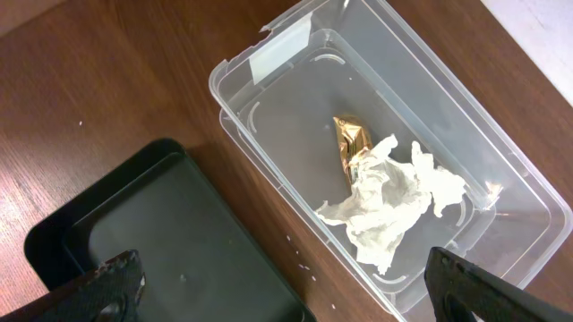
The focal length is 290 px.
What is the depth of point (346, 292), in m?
0.341
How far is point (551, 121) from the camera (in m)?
0.388
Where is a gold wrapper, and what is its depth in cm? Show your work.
Position in the image: (353, 135)
Endpoints: (339, 151), (372, 145)
Apparent size = sqrt((372 - 339)^2 + (151 - 145)^2) = 34 px
True size ≈ 4.0 cm
Depth = focal length * true size / apparent size = 290 * 4.0 / 34 = 34.1 cm
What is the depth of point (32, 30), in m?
0.358
